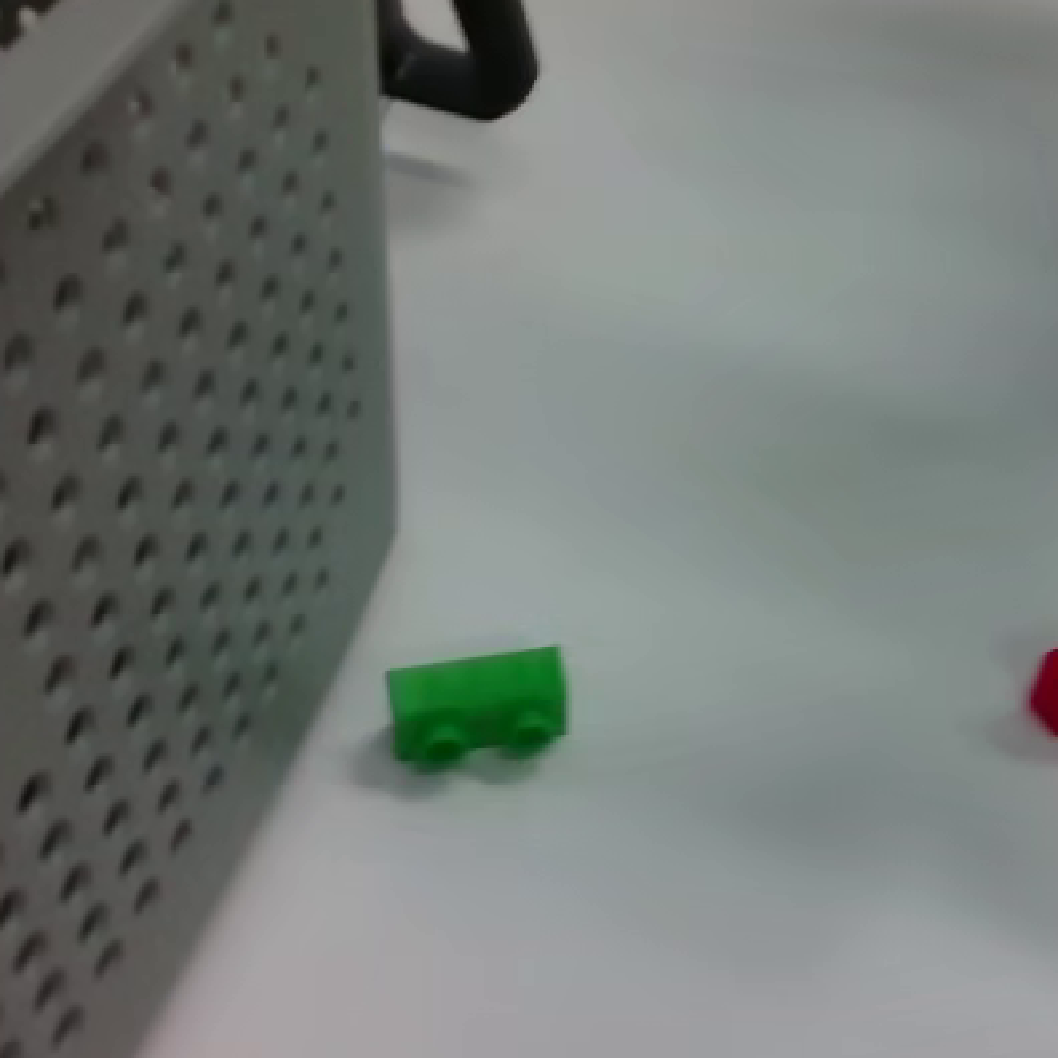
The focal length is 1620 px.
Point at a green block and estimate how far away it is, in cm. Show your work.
Pixel: (484, 703)
Endpoints: (393, 722), (565, 698)
Size in pixels = sqrt((565 - 393)**2 + (722 - 698)**2) = 174 px
Real size ~ 3.0 cm
Distance = focal length * real size / size in pixels = 1620 * 3.0 / 174 = 27.9 cm
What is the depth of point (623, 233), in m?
0.398
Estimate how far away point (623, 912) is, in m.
0.276
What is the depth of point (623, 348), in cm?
37.0
